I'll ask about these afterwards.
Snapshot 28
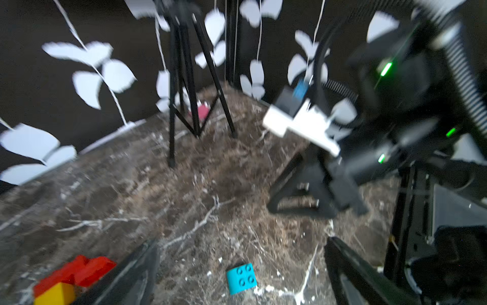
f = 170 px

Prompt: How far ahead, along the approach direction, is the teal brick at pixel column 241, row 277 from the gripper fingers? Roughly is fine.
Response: approx. 109 millimeters

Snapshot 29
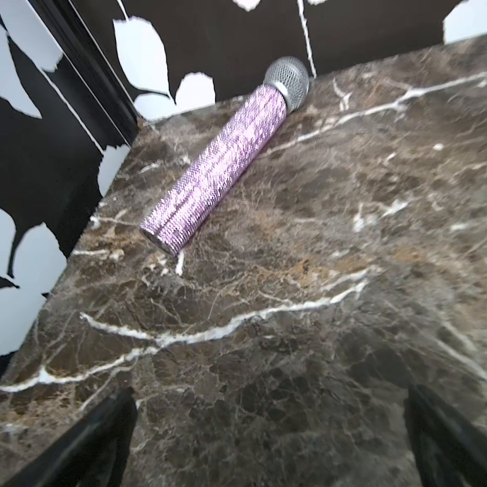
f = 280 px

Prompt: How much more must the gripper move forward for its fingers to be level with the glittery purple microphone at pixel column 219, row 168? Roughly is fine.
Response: approx. 182 millimeters

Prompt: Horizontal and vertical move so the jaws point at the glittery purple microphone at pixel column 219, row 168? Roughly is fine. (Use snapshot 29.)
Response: 40 millimeters left, 31 millimeters up

